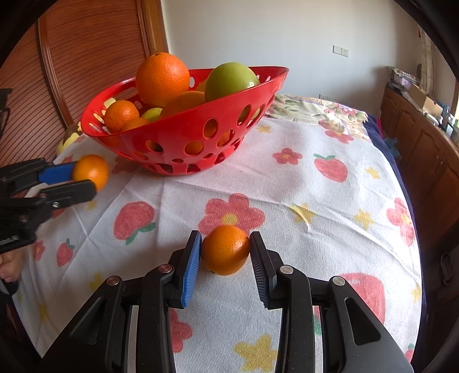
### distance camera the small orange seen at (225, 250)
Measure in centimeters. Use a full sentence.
The depth of the small orange seen at (225, 250) is 10.5 cm.

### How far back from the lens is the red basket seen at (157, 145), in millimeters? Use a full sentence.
The camera sees the red basket seen at (157, 145) at a depth of 124 mm.

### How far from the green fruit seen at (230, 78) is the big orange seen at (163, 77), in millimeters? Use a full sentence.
distance from the big orange seen at (163, 77) to the green fruit seen at (230, 78) is roughly 118 mm

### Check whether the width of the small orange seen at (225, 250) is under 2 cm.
no

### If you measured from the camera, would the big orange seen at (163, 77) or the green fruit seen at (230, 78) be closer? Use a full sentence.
Of the green fruit seen at (230, 78) and the big orange seen at (163, 77), the one nearer the lens is the green fruit.

